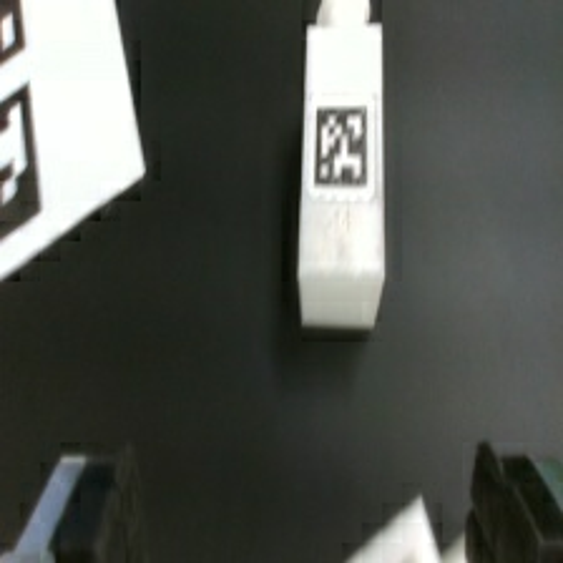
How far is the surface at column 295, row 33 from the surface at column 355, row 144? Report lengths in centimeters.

7.2 cm.

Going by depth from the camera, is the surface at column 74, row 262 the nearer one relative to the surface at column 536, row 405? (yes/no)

No.

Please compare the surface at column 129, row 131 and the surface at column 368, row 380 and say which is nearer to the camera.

The surface at column 368, row 380.

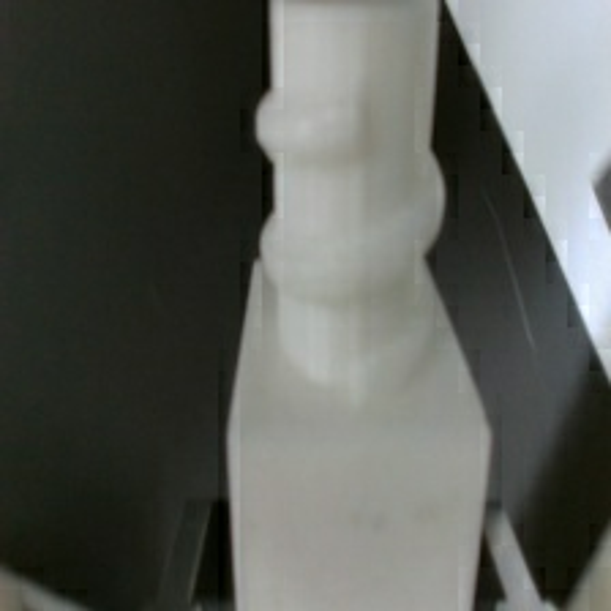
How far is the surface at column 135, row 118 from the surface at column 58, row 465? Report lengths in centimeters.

6.4 cm.

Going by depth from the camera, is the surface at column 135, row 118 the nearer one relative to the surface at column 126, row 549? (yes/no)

Yes.

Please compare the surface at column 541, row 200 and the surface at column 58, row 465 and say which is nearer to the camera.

The surface at column 541, row 200.

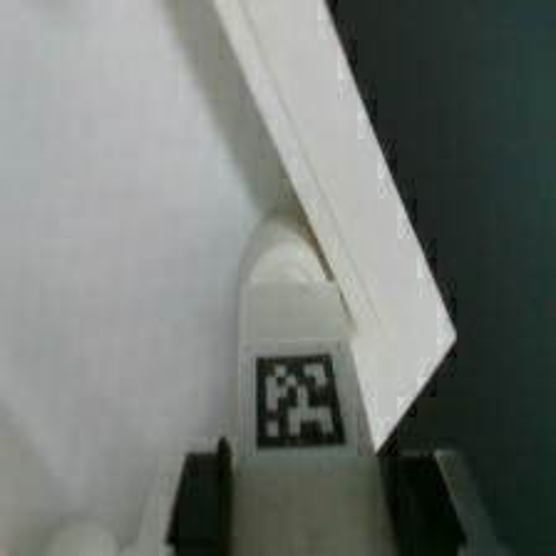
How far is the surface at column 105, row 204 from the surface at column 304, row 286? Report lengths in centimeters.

8.0 cm.

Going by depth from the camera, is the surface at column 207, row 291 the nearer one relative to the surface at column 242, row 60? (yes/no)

No.

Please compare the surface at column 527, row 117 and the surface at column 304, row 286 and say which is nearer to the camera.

The surface at column 304, row 286.

